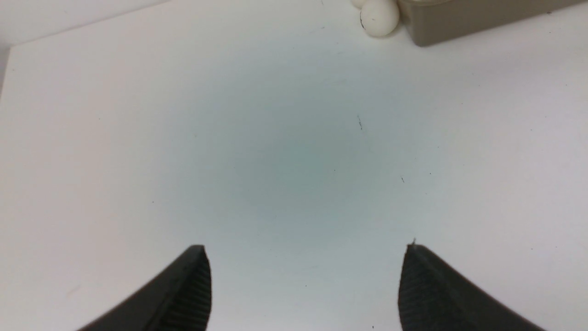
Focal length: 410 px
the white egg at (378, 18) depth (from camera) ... 0.411m
